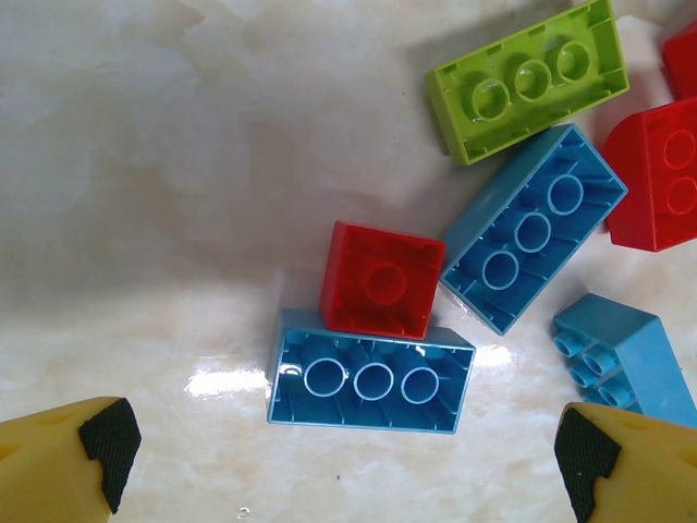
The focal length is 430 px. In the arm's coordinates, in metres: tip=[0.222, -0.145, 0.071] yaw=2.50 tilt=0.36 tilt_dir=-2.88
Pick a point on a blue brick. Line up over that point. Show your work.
Blue brick: pixel (370, 376)
Where the gripper would land: (315, 355)
Offset right in the image ≈ 0.019 m
Offset up in the image ≈ -0.011 m
Image right, in the arm's axes = (cos(yaw), sin(yaw)) = (cos(2.50), sin(2.50)) = (-0.801, 0.598)
Image up, in the arm's axes = (-sin(yaw), cos(yaw)) = (-0.598, -0.801)
Move = offset right × image right + offset up × image up = 0.019 × (-0.801, 0.598) + (-0.011) × (-0.598, -0.801) = (-0.009, 0.020) m
Target = tip + move = (0.222, -0.145) + (-0.009, 0.020) = (0.213, -0.125) m
Distance to move = √((-0.009)² + 0.020²) = 0.022 m
Lined up to begin with (within 0.02 m)? 0.022 ≥ 0.02, so no
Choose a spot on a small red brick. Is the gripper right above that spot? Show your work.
Small red brick: pixel (381, 280)
Where the gripper would land: (315, 355)
Offset right in the image ≈ 0.021 m
Offset up in the image ≈ 0.022 m
Image right, in the arm's axes = (cos(yaw), sin(yaw)) = (cos(2.50), sin(2.50)) = (-0.801, 0.598)
Image up, in the arm's axes = (-sin(yaw), cos(yaw)) = (-0.598, -0.801)
Move = offset right × image right + offset up × image up = 0.021 × (-0.801, 0.598) + 0.022 × (-0.598, -0.801) = (-0.030, -0.005) m
Target = tip + move = (0.222, -0.145) + (-0.030, -0.005) = (0.192, -0.150) m
Distance to move = √((-0.030)² + (-0.005)²) = 0.030 m
Lined up (within 0.02 m)? 0.030 ≥ 0.02, so no
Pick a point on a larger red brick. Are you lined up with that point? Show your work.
Larger red brick: pixel (659, 180)
Where the gripper would land: (315, 355)
Offset right in the image ≈ 0.119 m
Offset up in the image ≈ 0.054 m
Image right, in the arm's axes = (cos(yaw), sin(yaw)) = (cos(2.50), sin(2.50)) = (-0.801, 0.598)
Image up, in the arm's axes = (-sin(yaw), cos(yaw)) = (-0.598, -0.801)
Move = offset right × image right + offset up × image up = 0.119 × (-0.801, 0.598) + 0.054 × (-0.598, -0.801) = (-0.128, 0.028) m
Target = tip + move = (0.222, -0.145) + (-0.128, 0.028) = (0.094, -0.117) m
Distance to move = √((-0.128)² + 0.028²) = 0.131 m
Lined up (within 0.02 m)? 0.131 ≥ 0.02, so no
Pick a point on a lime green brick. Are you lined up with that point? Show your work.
Lime green brick: pixel (530, 82)
Where the gripper would land: (315, 355)
Offset right in the image ≈ 0.075 m
Offset up in the image ≈ 0.086 m
Image right, in the arm's axes = (cos(yaw), sin(yaw)) = (cos(2.50), sin(2.50)) = (-0.801, 0.598)
Image up, in the arm's axes = (-sin(yaw), cos(yaw)) = (-0.598, -0.801)
Move = offset right × image right + offset up × image up = 0.075 × (-0.801, 0.598) + 0.086 × (-0.598, -0.801) = (-0.112, -0.024) m
Target = tip + move = (0.222, -0.145) + (-0.112, -0.024) = (0.110, -0.169) m
Distance to move = √((-0.112)² + (-0.024)²) = 0.115 m
Lined up (within 0.02 m)? 0.115 ≥ 0.02, so no
